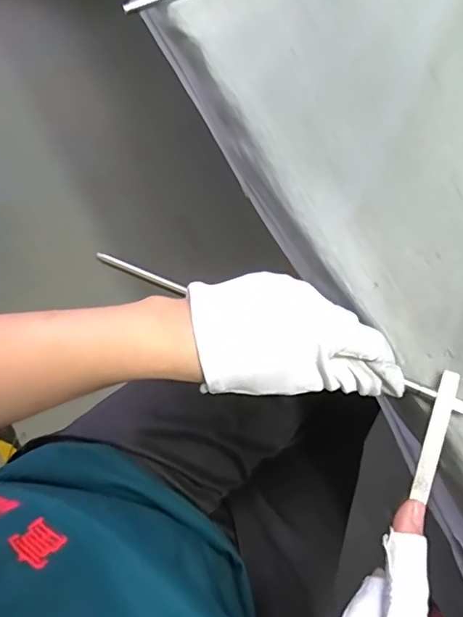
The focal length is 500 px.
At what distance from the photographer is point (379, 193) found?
31.8 centimetres

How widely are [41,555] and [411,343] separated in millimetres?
222

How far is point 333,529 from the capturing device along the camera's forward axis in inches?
18.57

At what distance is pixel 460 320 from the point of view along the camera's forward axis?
0.30 metres

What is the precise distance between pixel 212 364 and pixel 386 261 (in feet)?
0.42

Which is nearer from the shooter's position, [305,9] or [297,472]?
[305,9]

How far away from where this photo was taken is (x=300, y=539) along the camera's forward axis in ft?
1.52

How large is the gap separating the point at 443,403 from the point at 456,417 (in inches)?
0.56

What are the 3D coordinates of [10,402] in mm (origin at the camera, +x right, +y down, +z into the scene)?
(-123, 53, 288)

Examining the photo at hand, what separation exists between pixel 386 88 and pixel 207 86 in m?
0.13

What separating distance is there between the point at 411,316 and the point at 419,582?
14.5 cm

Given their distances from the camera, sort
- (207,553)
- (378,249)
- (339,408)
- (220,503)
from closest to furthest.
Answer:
1. (378,249)
2. (207,553)
3. (220,503)
4. (339,408)

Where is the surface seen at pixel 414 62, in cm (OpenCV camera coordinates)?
(12.6, -16.9, 33.8)

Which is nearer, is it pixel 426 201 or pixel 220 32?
pixel 426 201

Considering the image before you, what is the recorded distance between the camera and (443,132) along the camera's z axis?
324 mm

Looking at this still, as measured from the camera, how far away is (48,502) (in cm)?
22.4

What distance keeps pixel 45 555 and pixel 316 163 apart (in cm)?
26.6

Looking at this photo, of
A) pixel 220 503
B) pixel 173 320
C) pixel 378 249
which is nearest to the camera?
pixel 173 320

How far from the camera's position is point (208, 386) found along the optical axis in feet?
0.89

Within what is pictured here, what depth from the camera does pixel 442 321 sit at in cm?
29.8

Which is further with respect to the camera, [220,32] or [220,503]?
[220,503]

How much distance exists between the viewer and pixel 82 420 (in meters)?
0.47

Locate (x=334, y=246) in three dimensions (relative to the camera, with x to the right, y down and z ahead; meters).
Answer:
(0.066, -0.039, 0.315)
